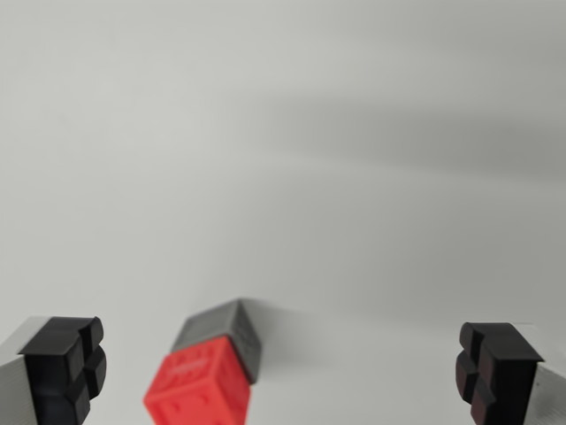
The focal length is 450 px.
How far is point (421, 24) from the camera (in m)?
0.340
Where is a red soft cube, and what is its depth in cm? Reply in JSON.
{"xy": [199, 387], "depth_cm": 30.5}
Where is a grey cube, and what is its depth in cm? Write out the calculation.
Pixel: (228, 319)
Endpoints: (187, 318), (261, 347)
Span in pixels = √((261 − 187)² + (347 − 318)²) = 79 px
Physical span ≈ 7.1 cm
Depth = focal length × physical span / span in pixels = 450 × 7.1 / 79 = 40.4 cm
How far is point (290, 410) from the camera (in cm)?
43.2
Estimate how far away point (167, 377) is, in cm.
32.7
